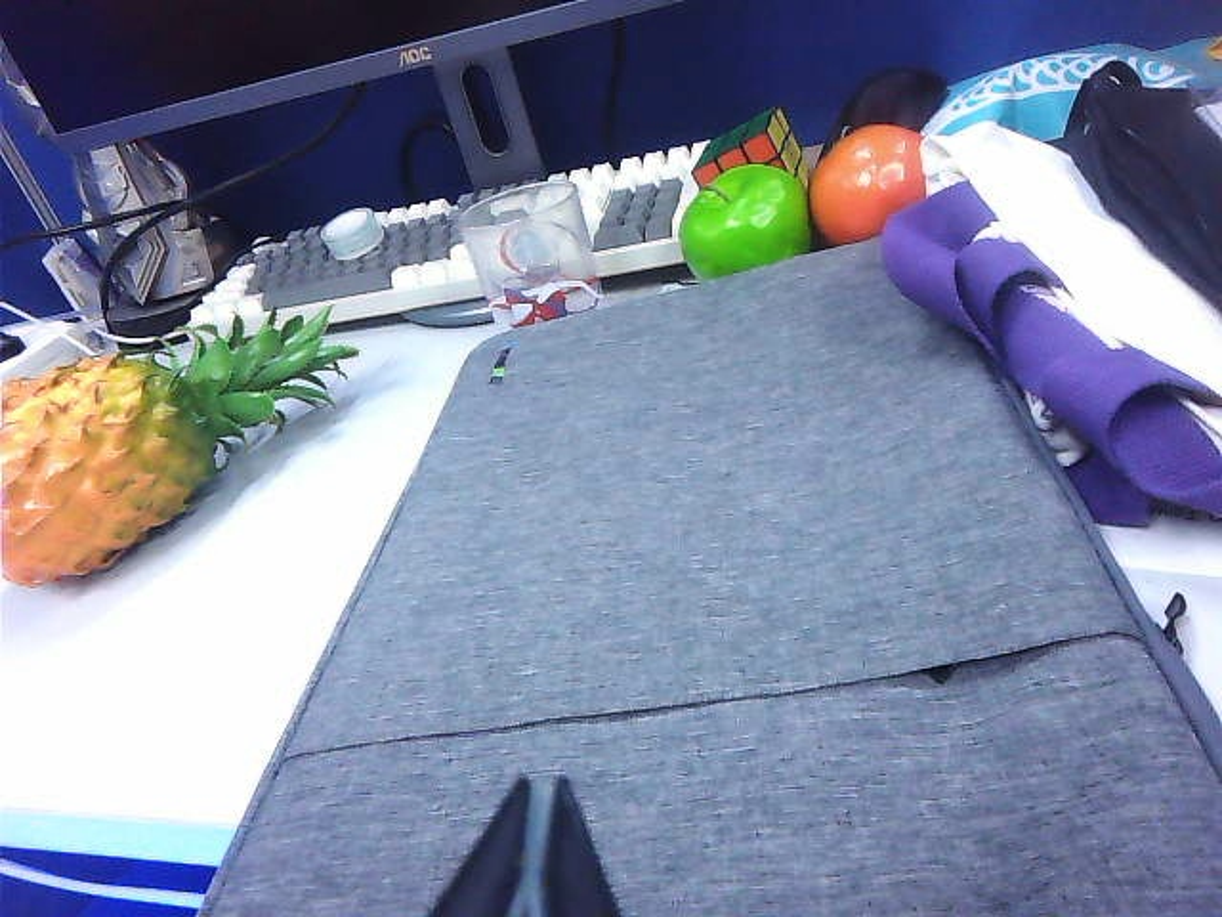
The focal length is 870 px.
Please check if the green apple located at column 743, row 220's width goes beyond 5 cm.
Yes
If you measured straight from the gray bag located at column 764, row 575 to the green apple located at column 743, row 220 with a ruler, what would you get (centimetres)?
About 27.8 cm
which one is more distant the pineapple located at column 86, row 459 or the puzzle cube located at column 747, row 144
The puzzle cube
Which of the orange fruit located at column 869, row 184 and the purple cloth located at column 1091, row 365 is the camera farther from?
The orange fruit
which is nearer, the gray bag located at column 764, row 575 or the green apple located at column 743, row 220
The gray bag
